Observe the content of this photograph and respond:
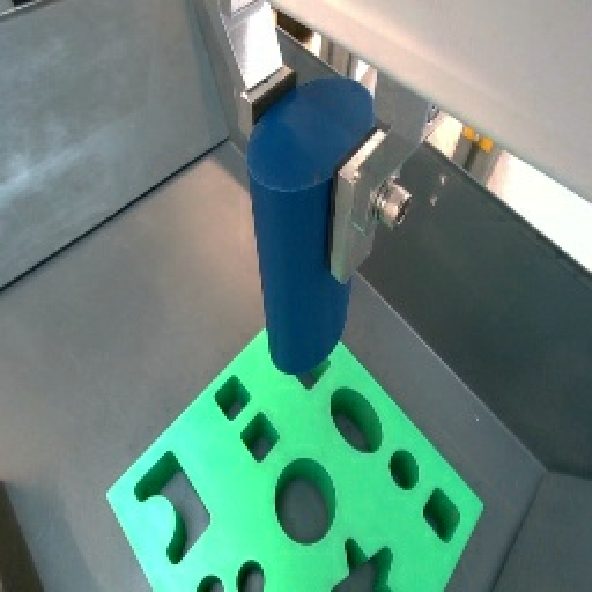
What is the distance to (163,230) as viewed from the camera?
0.495 metres

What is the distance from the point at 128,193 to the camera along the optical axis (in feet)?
1.651

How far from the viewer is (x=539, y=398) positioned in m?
0.362

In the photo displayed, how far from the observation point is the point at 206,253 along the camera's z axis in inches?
18.99

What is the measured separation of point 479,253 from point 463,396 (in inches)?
5.17

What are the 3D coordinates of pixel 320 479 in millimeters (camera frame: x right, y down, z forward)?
(29, 130, 340)

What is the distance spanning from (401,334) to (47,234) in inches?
17.84

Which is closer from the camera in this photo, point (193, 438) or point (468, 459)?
point (193, 438)

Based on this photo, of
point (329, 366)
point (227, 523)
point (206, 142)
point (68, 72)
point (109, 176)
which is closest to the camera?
point (227, 523)

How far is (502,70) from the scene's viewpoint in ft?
0.205

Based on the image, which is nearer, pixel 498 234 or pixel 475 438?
pixel 498 234

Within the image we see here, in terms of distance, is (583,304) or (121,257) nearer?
(583,304)

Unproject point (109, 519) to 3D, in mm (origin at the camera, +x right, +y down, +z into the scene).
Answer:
(-170, 159, 338)

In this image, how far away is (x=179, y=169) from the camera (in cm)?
54.6

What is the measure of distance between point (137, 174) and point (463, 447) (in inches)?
19.19

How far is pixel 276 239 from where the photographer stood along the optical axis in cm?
12.7

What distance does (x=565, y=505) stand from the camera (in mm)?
335

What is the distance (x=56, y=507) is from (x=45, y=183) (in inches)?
11.01

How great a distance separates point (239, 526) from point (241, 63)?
26.9 centimetres

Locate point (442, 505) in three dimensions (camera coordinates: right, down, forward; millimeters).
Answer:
(139, 143, 325)

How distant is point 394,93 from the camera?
10.0 cm

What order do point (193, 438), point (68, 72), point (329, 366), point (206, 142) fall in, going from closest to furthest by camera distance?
point (193, 438) → point (329, 366) → point (68, 72) → point (206, 142)

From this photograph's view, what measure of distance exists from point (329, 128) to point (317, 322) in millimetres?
65
